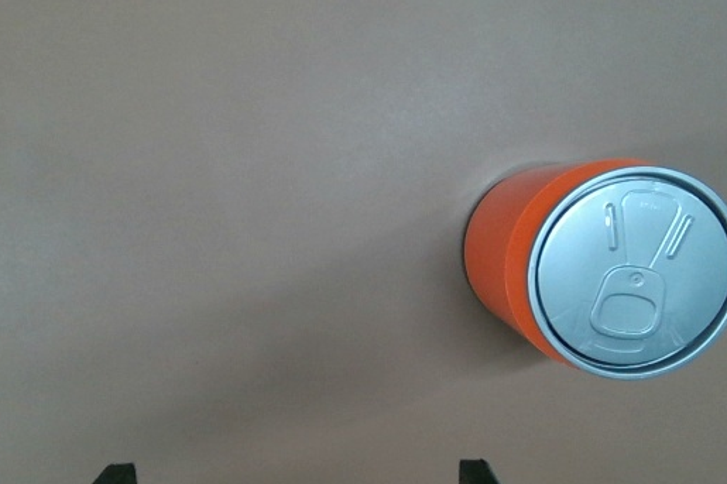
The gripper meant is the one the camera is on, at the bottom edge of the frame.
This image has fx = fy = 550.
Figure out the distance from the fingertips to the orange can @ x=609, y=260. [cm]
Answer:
about 33.9cm
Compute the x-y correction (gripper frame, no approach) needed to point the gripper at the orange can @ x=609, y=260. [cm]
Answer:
right by 22.1cm and up by 3.8cm
